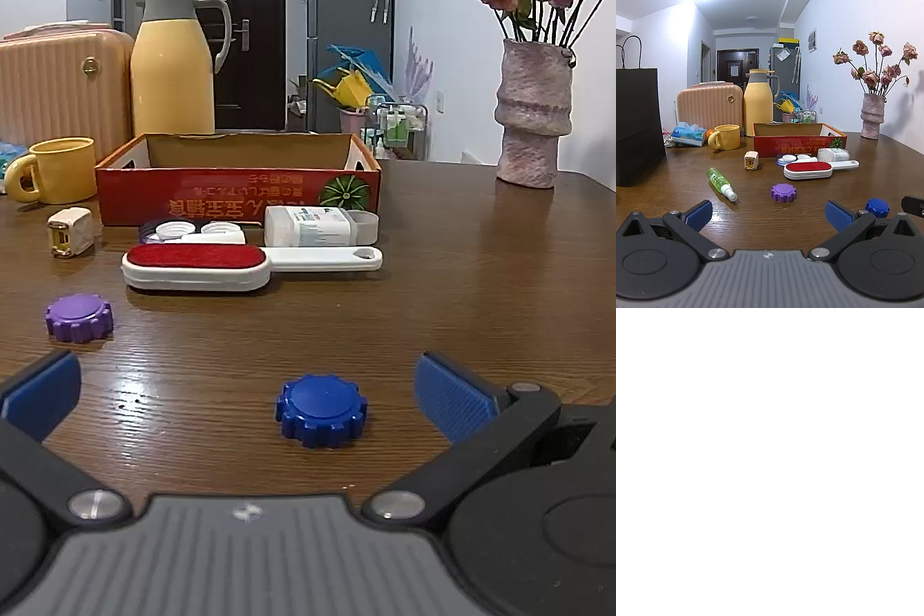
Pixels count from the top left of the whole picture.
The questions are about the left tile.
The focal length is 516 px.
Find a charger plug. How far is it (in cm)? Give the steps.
Location: (71, 234)
Edge pixels: (70, 207), (77, 255)
Apparent size = √((77 - 70)² + (255 - 207)²) = 49 px
True size ≈ 5.1 cm
Distance = focal length · true size / apparent size = 516 · 5.1 / 49 = 53.7 cm
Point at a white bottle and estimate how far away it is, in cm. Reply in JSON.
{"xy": [307, 227], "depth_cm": 48.3}
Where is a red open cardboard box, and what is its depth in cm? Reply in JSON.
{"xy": [238, 190], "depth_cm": 57.2}
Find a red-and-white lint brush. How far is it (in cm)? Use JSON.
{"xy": [197, 268], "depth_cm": 43.4}
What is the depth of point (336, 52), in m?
3.050
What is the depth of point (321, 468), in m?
0.258
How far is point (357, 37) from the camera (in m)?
3.106
